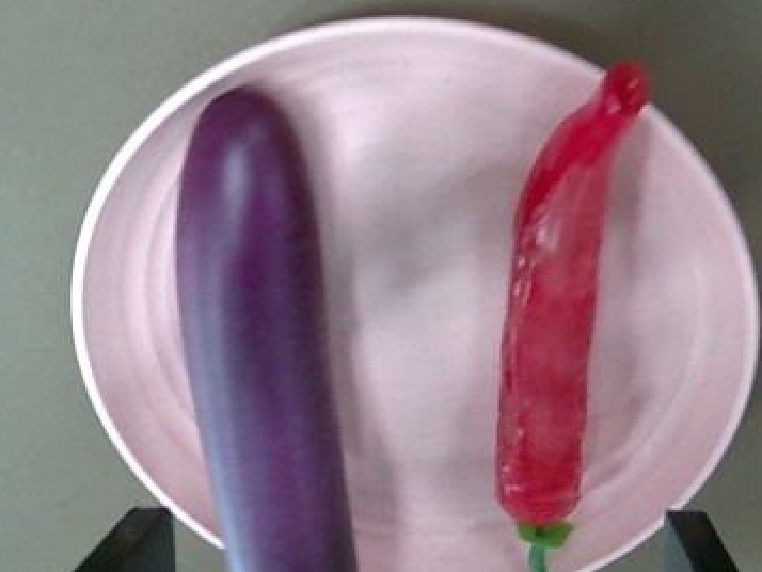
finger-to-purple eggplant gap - 71 mm
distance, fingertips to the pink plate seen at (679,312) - 114 mm
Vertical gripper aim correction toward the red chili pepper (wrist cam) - up
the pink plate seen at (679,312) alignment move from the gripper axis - 71 mm to the right; 26 mm up
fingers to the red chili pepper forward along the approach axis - 70 mm
